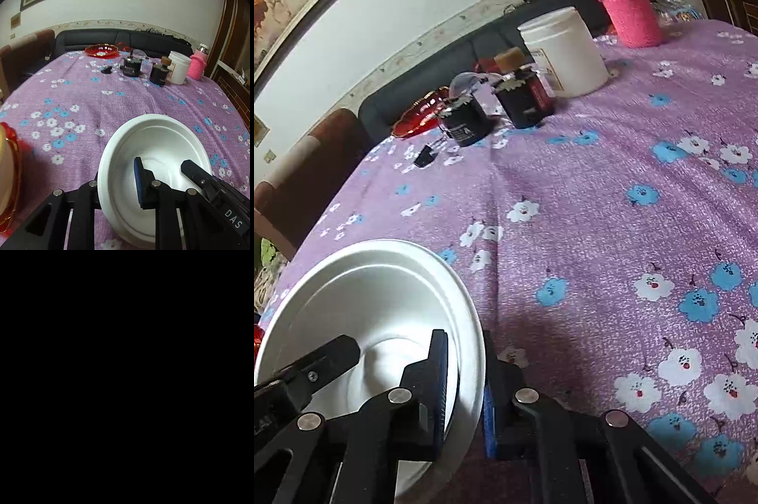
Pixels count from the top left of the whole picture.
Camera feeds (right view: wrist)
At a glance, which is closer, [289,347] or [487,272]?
[289,347]

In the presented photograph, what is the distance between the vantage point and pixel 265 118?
159.3 centimetres

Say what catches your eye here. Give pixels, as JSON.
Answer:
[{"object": "framed painting", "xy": [269, 2]}]

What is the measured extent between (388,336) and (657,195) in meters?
0.191

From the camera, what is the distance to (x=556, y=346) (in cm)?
14.8

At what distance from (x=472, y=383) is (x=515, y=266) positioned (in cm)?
11.7

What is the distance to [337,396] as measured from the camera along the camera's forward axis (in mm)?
136

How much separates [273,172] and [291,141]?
3.315 ft

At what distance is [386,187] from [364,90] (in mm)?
1612

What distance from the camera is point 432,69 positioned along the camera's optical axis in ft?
4.134

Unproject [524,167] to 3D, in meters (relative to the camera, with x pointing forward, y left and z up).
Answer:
(0.267, -0.018, 0.079)

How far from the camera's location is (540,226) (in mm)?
209

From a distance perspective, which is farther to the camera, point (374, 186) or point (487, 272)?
point (374, 186)

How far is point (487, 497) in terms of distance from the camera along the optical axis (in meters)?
0.103

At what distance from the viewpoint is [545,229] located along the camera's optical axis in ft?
0.674

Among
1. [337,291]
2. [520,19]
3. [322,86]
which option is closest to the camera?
[337,291]

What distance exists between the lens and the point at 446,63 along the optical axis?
4.039ft

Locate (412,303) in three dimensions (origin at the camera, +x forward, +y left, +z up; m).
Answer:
(0.141, 0.047, -0.026)
